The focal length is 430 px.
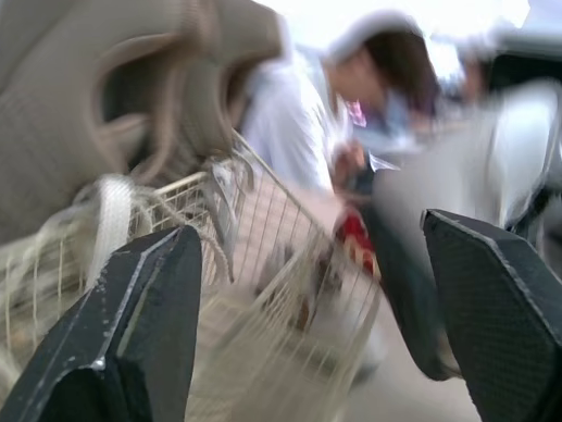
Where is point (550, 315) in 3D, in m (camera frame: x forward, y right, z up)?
(0.061, 0.038, -0.015)

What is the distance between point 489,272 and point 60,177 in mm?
168

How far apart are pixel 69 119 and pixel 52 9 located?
4.2 centimetres

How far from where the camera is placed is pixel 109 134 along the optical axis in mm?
183

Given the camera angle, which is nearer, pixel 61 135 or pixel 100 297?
pixel 100 297

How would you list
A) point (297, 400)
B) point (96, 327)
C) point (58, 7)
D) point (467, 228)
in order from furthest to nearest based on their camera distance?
point (297, 400)
point (58, 7)
point (467, 228)
point (96, 327)

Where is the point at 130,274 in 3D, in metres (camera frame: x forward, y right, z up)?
(0.068, -0.024, -0.010)

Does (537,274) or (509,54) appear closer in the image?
(537,274)

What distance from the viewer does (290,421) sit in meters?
0.323

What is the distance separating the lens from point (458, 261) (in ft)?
0.282

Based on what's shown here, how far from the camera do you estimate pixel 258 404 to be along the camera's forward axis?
326 mm

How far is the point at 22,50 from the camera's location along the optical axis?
0.164 m

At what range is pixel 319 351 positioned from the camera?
39.9 centimetres

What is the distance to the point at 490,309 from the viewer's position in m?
0.072

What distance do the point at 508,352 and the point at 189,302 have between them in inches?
2.30

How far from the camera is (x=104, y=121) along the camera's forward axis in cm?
18.5

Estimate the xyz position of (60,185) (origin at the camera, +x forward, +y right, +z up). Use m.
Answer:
(0.179, -0.094, 0.011)

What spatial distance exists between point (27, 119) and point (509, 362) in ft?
0.598

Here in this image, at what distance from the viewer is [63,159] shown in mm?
176

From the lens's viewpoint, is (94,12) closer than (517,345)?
No

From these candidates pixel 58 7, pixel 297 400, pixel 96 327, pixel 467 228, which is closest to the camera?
pixel 96 327

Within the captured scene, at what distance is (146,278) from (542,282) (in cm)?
6.2
